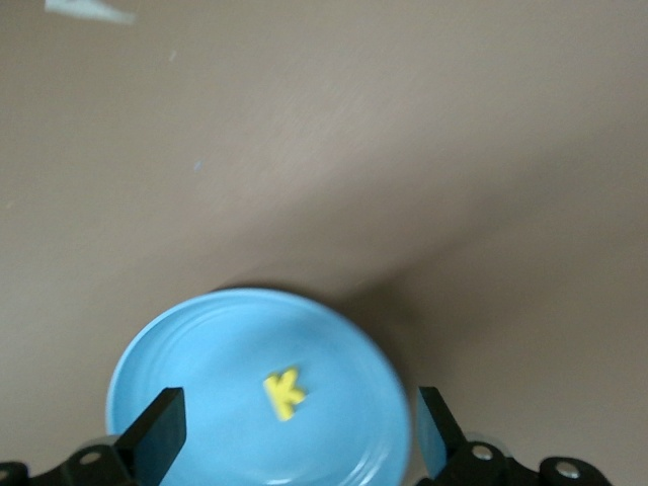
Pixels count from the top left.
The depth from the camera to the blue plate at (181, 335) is 10.1 inches.
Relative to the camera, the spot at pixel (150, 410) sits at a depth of 5.1 inches.
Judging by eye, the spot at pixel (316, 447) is 10.6 inches from the camera.
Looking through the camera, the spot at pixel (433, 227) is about 9.7 inches away.
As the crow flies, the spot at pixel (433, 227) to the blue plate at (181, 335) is 7.0 inches.
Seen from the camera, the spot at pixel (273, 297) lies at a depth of 9.3 inches.
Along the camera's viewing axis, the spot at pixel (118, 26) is 9.2 inches out.
